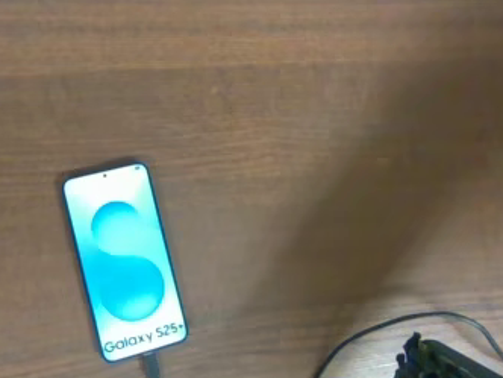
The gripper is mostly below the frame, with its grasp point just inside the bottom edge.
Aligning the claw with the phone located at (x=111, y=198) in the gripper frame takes 63 mm left and 120 mm down.
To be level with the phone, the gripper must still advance 303 mm.
